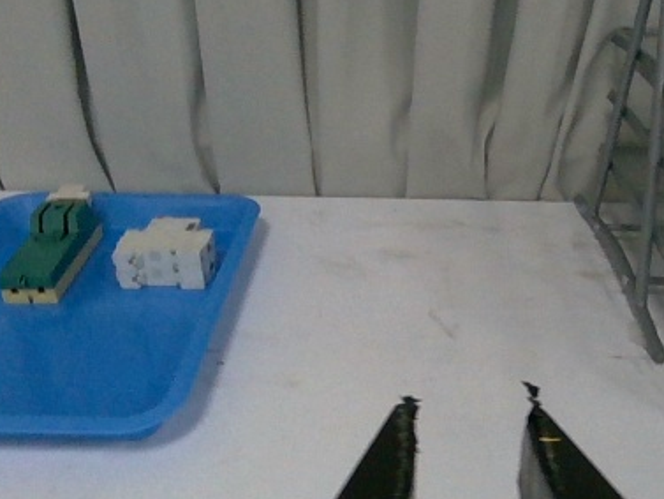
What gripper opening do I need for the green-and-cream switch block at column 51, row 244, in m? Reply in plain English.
To fit around the green-and-cream switch block at column 51, row 244, the fingers should spread 0.053 meters.

